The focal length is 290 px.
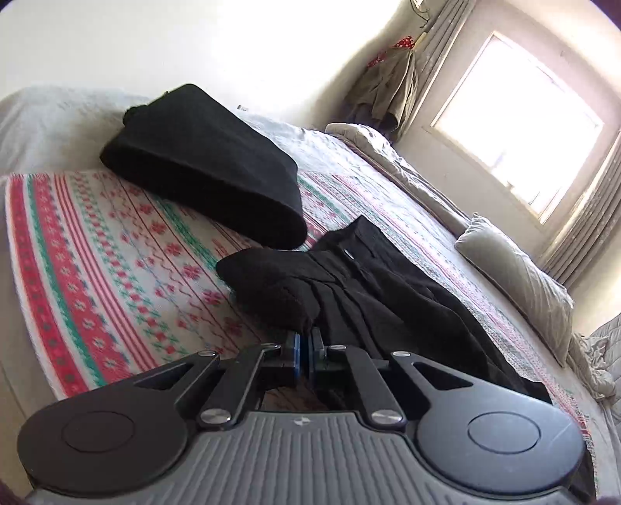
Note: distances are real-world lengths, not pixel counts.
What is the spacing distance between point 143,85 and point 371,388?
4.744ft

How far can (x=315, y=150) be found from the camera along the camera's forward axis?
78.5 cm

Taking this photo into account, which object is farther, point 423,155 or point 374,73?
point 423,155

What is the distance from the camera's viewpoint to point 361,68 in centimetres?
198.8

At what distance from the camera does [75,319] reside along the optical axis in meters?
0.14

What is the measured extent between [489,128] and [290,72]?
1.87 meters

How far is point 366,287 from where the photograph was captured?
33.0cm

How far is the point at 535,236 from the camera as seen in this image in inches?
79.29

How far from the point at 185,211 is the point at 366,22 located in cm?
221.8

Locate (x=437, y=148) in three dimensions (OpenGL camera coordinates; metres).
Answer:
(1.216, 1.068, -2.264)

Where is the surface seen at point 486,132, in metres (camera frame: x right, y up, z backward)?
(1.699, 1.242, -2.079)

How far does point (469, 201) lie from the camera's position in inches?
88.54

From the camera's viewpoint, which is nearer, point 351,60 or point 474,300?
point 474,300

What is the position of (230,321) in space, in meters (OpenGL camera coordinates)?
(-0.053, -0.040, -0.208)

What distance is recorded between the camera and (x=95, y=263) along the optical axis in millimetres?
171

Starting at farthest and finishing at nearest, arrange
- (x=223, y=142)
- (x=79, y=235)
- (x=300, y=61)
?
(x=300, y=61) > (x=223, y=142) > (x=79, y=235)

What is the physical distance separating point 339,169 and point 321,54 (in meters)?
1.41

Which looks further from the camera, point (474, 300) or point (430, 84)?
point (430, 84)

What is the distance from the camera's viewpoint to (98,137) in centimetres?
27.0

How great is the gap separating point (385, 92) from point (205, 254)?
2345mm

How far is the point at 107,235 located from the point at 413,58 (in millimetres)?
2679

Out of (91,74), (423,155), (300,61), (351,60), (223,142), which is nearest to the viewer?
(223,142)

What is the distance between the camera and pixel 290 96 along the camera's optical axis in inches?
68.63
